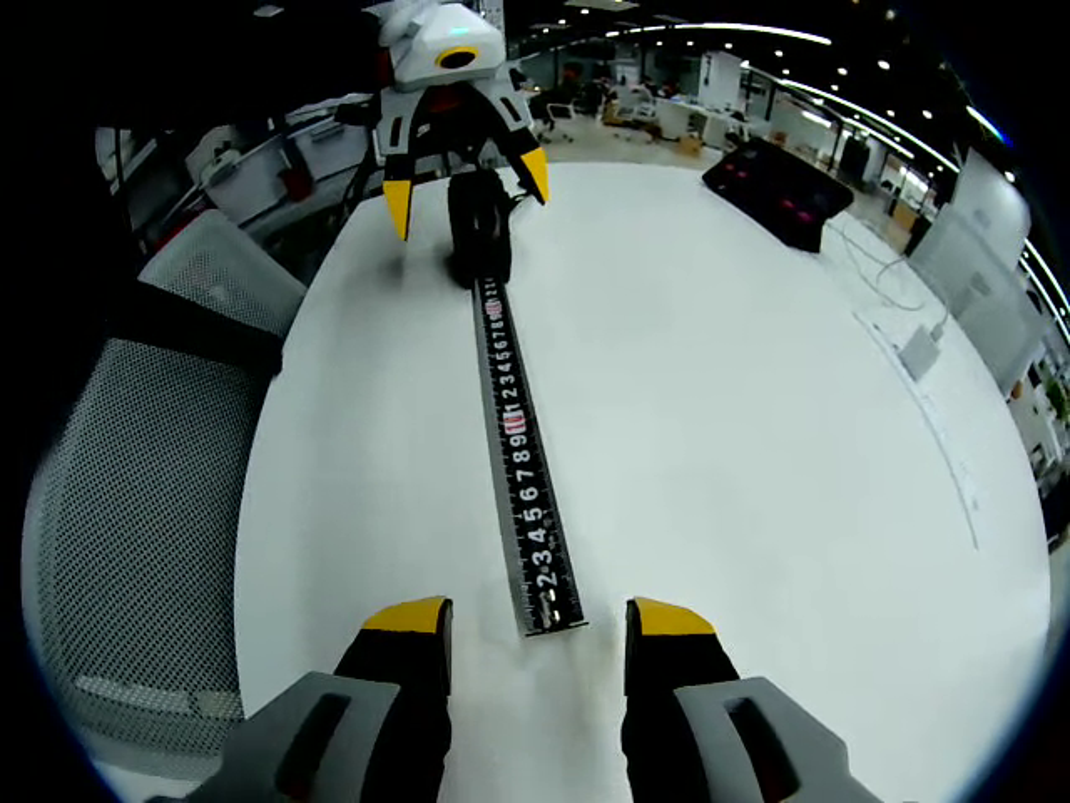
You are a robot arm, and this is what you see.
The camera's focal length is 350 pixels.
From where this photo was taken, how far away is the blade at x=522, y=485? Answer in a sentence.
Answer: The blade at x=522, y=485 sits 168 mm from the camera.
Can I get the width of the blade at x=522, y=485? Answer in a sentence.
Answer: The real width of the blade at x=522, y=485 is roughly 28 mm.
